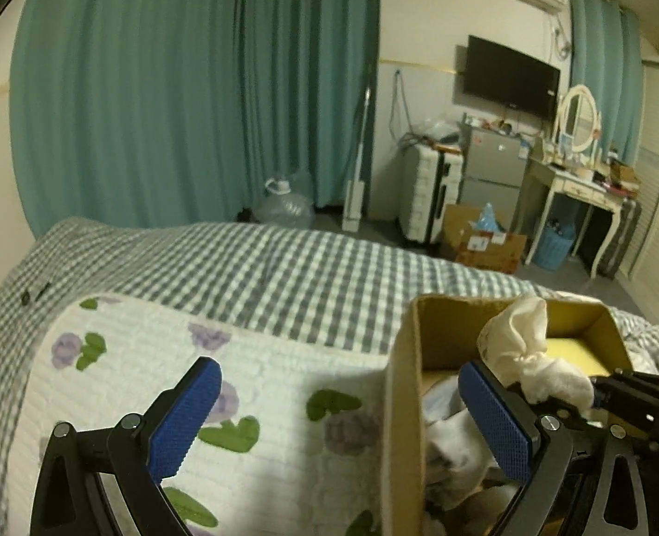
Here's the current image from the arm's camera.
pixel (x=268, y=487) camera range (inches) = 6.4
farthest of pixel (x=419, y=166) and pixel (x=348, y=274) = pixel (x=419, y=166)
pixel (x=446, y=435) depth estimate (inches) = 5.2
